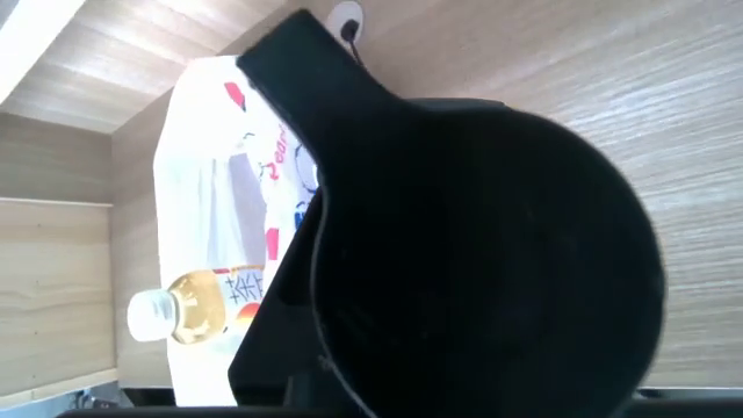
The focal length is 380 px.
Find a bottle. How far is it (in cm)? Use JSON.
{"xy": [207, 303], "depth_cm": 31.3}
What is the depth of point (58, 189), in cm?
63.7
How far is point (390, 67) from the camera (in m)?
0.39
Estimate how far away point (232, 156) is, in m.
0.46
